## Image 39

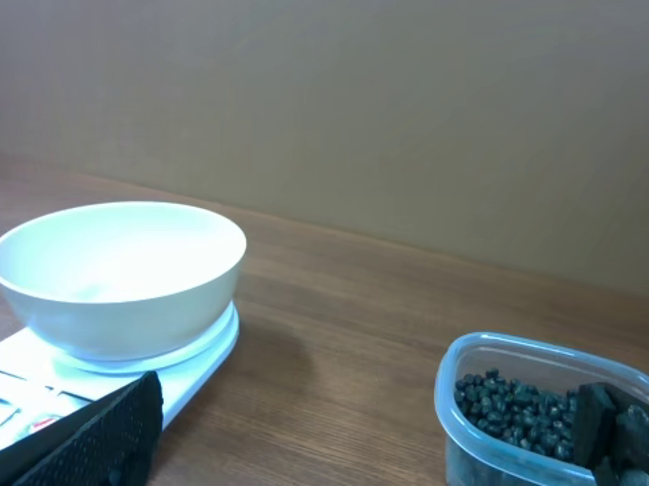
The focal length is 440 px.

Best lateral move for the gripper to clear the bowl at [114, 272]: right.
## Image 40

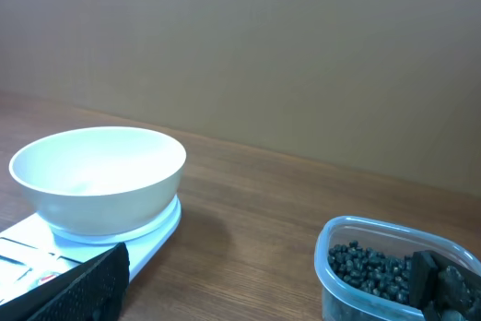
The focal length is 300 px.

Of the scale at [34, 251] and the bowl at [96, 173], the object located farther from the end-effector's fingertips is the bowl.
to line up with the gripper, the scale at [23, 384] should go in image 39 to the right.
